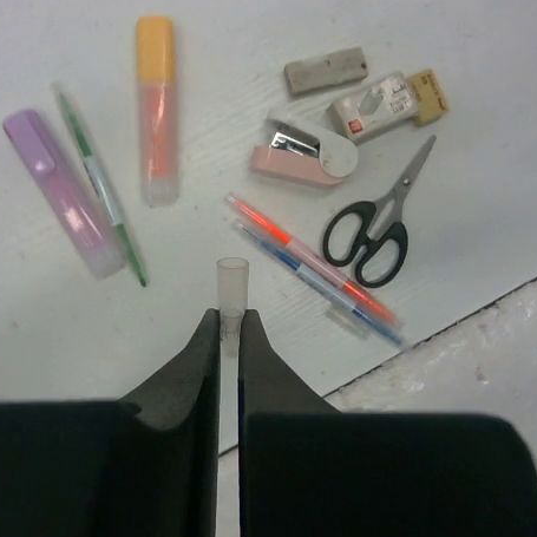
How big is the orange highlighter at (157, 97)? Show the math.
Actual size ≈ 12.0 cm
Endpoints: (154, 15), (161, 204)
Size in pixels = √((161 - 154)² + (204 - 15)²) = 189 px
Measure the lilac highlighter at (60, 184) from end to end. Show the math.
Actual size ≈ 11.9 cm
Endpoints: (17, 113), (114, 272)
Size in pixels = √((114 - 17)² + (272 - 113)²) = 186 px
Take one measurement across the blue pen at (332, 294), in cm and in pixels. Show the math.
Actual size ≈ 14.6 cm
Endpoints: (238, 223), (402, 346)
Size in pixels = √((402 - 238)² + (346 - 223)²) = 205 px
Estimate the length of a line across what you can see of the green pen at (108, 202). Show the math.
Actual size ≈ 14.1 cm
Endpoints: (54, 88), (145, 278)
Size in pixels = √((145 - 54)² + (278 - 88)²) = 211 px
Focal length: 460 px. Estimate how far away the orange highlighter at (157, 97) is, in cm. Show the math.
Distance = focal length × actual size / size in pixels = 460 × 12.0 / 189 = 29.2 cm
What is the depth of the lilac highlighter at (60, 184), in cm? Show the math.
Distance = focal length × actual size / size in pixels = 460 × 11.9 / 186 = 29.4 cm
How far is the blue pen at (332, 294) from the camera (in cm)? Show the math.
Distance = focal length × actual size / size in pixels = 460 × 14.6 / 205 = 32.8 cm
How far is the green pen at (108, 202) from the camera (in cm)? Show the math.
Distance = focal length × actual size / size in pixels = 460 × 14.1 / 211 = 30.7 cm
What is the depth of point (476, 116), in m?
0.327
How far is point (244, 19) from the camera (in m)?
0.313
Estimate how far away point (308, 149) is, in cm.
29.9
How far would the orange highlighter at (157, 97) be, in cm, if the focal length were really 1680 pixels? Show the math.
Distance = focal length × actual size / size in pixels = 1680 × 12.0 / 189 = 106.7 cm
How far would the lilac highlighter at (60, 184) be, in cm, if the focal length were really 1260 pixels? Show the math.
Distance = focal length × actual size / size in pixels = 1260 × 11.9 / 186 = 80.6 cm
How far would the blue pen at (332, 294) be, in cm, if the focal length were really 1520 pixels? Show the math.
Distance = focal length × actual size / size in pixels = 1520 × 14.6 / 205 = 108.3 cm
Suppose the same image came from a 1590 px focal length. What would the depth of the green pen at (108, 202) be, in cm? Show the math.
Distance = focal length × actual size / size in pixels = 1590 × 14.1 / 211 = 106.3 cm
